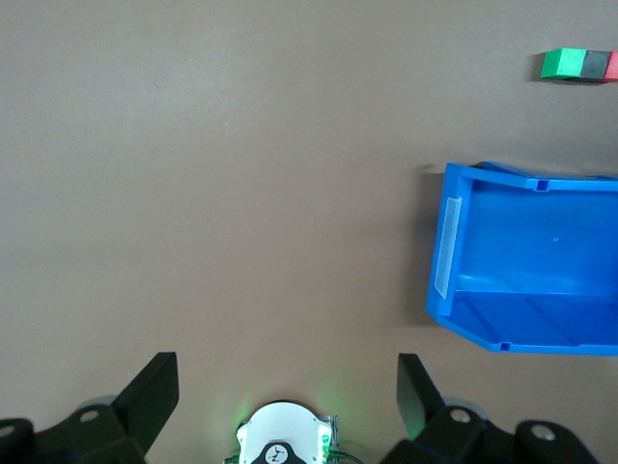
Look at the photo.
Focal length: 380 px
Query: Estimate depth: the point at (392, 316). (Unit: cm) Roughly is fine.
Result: It's roughly 66 cm from the lens.
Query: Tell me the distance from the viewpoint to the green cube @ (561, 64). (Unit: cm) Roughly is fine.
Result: Maybe 50 cm.
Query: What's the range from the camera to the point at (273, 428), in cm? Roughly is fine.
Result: I'd estimate 71 cm.
